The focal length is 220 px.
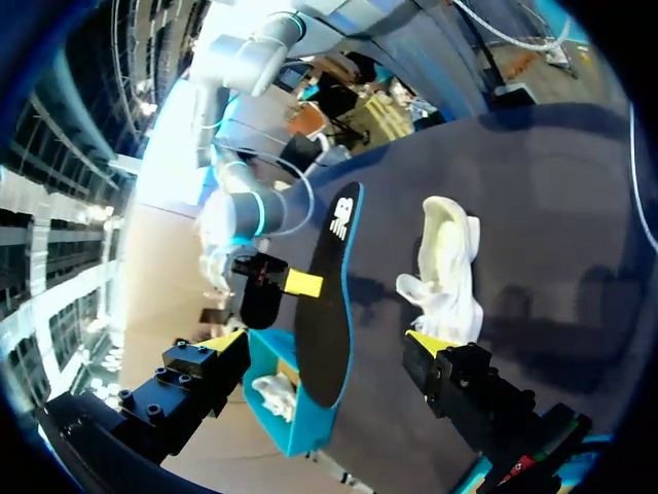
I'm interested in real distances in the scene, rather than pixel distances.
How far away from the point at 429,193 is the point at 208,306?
8.284 feet

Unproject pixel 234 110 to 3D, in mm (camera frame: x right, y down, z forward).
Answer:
(-921, -1408, 1691)

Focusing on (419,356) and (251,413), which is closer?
(419,356)

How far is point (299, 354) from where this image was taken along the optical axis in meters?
0.233

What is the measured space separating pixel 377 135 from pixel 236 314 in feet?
6.554

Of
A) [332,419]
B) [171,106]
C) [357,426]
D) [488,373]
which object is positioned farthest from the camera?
[171,106]

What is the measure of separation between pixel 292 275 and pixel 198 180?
1.893 metres

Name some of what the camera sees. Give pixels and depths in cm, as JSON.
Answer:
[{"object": "insole", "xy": [327, 298], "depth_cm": 21.8}]

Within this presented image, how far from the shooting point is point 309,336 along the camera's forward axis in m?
0.226

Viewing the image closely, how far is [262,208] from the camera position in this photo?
441mm

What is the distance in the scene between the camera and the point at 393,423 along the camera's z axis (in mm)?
355

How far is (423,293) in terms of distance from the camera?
0.964 feet

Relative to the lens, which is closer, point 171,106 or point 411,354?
point 411,354

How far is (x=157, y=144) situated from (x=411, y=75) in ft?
6.172

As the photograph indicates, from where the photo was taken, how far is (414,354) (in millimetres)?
90

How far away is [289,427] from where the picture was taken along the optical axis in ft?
1.749

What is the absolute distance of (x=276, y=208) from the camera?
0.464 meters

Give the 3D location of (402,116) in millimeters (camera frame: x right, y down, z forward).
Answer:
(660, -1188, 1564)
